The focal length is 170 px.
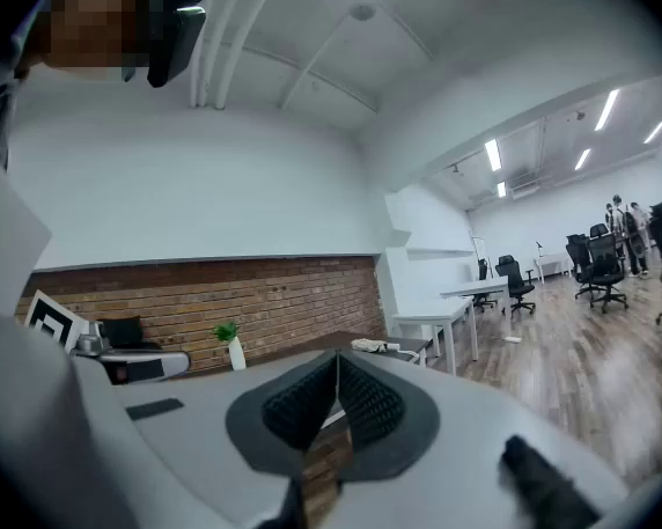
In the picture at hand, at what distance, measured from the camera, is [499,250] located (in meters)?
3.984

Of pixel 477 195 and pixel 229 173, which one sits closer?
pixel 229 173

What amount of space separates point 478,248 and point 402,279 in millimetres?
3760

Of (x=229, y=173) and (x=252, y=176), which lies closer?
(x=229, y=173)

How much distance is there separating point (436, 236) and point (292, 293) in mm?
2966

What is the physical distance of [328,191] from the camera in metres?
1.643

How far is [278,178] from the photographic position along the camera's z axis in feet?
4.437

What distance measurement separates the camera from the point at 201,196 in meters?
0.987

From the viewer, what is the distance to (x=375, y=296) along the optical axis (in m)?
1.891

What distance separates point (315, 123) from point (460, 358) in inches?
135.32

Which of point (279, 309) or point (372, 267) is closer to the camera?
point (279, 309)

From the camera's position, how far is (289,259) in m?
1.414

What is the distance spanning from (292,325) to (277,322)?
0.123 metres

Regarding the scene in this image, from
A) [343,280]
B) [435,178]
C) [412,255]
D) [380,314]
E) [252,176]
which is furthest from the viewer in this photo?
[435,178]

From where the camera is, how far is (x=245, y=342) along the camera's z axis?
108.2 centimetres

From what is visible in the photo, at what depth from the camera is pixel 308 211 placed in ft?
4.773

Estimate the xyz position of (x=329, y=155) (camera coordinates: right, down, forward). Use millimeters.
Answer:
(-28, -1229, 1790)

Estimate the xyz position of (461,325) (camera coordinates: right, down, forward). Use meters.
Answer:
(2.563, 1.218, 2.843)

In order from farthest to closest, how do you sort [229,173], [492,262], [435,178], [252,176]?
[492,262]
[435,178]
[252,176]
[229,173]

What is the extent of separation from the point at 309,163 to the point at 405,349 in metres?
1.746

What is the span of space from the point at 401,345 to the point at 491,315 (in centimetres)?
356.6

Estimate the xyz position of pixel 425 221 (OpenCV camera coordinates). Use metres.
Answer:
(1.688, -0.775, 2.847)

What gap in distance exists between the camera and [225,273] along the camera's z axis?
1110 mm
